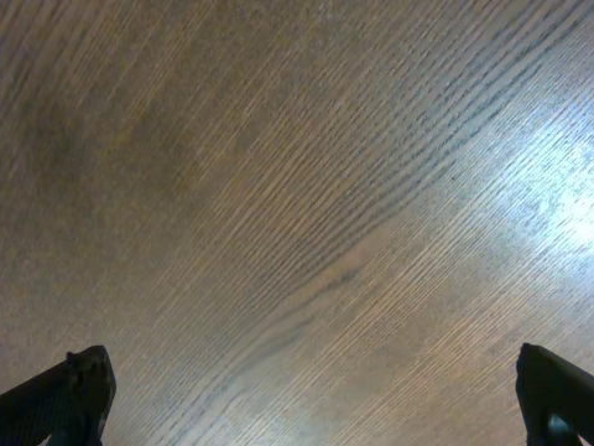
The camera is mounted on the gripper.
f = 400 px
How far is point [90, 403] from where the picture was taken?
(A) 42.3 cm
(B) 9.0 cm
(C) 19.5 cm
Answer:
B
Report the point-to-point distance between point [104, 239] and point [250, 213].
(A) 7.7 cm
(B) 2.2 cm
(C) 4.2 cm
(D) 14.4 cm
Answer:
A
Please compute the straight-line distance between point [92, 151] and point [225, 340].
(A) 22.9 cm
(B) 12.3 cm
(C) 42.6 cm
Answer:
B
What is the depth value of point [225, 340]?
(A) 23.2 cm
(B) 8.3 cm
(C) 13.9 cm
Answer:
A
Which one is farther, camera-wise: point [104, 239] or point [418, 39]?
(A) point [104, 239]
(B) point [418, 39]
Answer:
A
Please report the distance between the lens and point [434, 190].
(A) 20.4 cm
(B) 12.4 cm
Answer:
A
What depth would a depth sensor at the camera report for point [92, 151]?
(A) 19.5 cm
(B) 10.3 cm
Answer:
A
Checking: how far is point [250, 213] from my camera right now?
(A) 30.5 cm
(B) 13.9 cm
(C) 20.6 cm
Answer:
C
